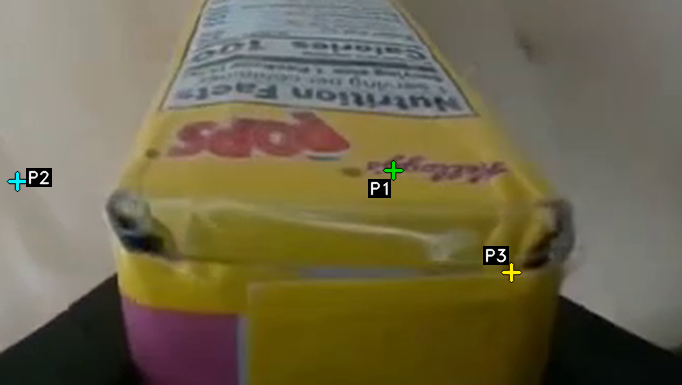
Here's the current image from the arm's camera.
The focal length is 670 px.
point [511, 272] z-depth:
0.060 m
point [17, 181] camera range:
0.213 m
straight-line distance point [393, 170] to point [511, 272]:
0.013 m
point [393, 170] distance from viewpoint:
0.063 m
